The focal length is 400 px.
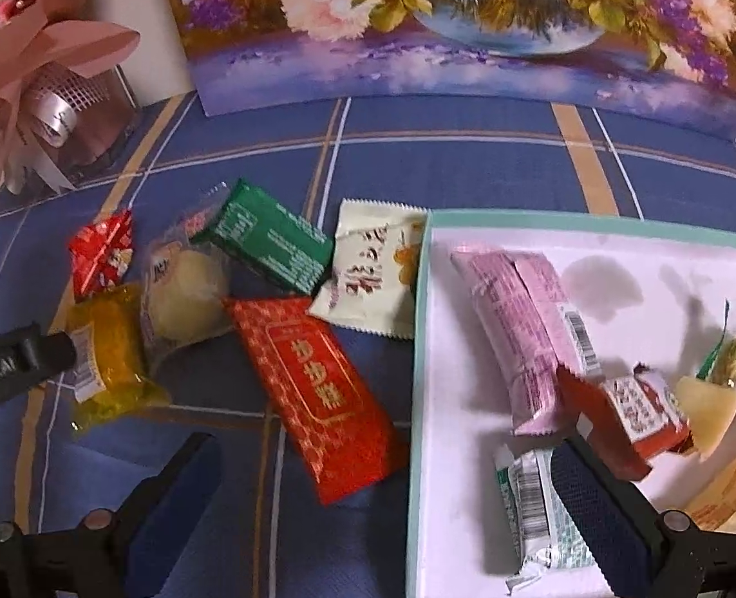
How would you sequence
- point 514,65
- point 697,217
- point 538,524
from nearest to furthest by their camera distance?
1. point 538,524
2. point 697,217
3. point 514,65

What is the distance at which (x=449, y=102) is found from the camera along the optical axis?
12.80 inches

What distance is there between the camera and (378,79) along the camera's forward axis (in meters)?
0.328

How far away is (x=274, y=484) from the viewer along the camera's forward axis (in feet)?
0.627

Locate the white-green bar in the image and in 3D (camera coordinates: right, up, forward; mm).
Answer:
[538,510], at (72, -90, 140)

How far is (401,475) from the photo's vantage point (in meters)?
0.185

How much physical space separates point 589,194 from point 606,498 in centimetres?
24.9

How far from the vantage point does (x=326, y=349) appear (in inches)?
8.19

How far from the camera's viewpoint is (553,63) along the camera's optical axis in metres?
0.283

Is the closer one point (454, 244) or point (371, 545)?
point (371, 545)

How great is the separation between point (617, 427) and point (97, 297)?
0.313 metres

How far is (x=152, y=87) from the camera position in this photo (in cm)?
40.8

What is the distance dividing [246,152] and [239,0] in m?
0.150

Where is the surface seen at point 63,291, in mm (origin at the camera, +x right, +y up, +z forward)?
(-281, 11, 286)

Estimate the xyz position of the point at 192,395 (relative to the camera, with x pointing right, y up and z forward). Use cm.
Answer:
(-10.8, -5.8, 22.2)

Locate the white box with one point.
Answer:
[422,381]

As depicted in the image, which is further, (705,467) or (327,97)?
(327,97)

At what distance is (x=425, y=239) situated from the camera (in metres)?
0.215

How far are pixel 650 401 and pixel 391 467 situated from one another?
0.422 ft
